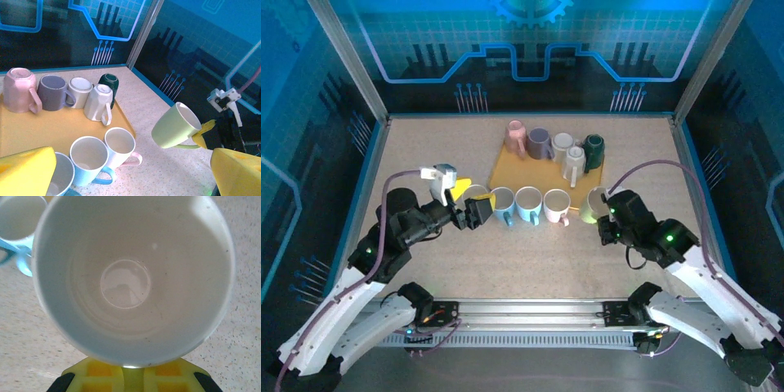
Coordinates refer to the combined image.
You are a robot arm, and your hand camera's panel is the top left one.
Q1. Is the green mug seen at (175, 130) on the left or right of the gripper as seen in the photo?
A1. right

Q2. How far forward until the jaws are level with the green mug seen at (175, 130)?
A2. about 0.224 m

